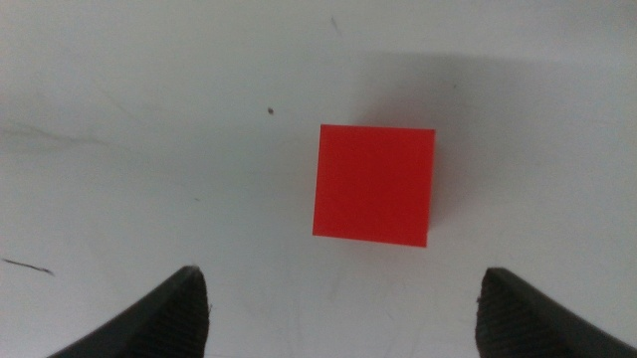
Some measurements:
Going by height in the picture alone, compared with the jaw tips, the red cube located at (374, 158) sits higher.
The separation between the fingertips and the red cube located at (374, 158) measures 0.091 m.
